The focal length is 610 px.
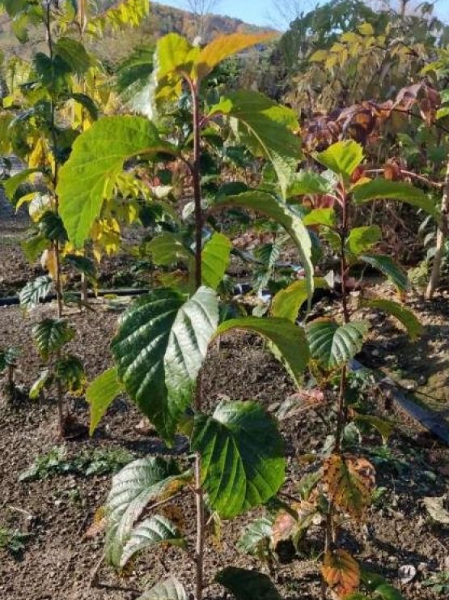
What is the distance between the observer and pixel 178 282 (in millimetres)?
1379

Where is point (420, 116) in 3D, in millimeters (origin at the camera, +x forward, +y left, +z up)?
(4267, -1341, 1250)

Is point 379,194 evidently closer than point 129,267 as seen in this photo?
Yes

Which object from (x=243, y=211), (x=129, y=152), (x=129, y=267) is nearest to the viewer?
(x=129, y=152)

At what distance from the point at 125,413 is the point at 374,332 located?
1.94 metres

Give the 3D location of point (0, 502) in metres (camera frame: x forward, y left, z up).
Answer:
(2.50, 0.95, -0.86)

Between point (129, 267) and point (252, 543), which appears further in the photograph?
point (129, 267)

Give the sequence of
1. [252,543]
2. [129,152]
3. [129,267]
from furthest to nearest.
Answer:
1. [129,267]
2. [252,543]
3. [129,152]

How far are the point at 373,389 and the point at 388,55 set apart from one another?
9.75ft

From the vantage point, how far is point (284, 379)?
3551mm

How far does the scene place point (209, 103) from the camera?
95.1 inches

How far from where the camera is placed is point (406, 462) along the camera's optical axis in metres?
2.75

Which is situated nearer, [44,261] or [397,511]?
[397,511]

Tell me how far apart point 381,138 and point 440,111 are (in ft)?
3.45

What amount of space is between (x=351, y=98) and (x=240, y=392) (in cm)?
316

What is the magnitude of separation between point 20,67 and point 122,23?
1.84ft

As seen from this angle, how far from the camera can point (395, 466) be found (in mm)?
2688

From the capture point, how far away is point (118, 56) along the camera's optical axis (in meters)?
18.3

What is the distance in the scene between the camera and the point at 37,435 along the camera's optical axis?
301cm

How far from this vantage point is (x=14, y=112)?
2.79 meters

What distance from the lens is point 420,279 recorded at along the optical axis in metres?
4.62

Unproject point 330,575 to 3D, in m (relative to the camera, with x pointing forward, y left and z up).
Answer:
(1.61, -0.29, -0.75)

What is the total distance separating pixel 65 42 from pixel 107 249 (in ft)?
4.18
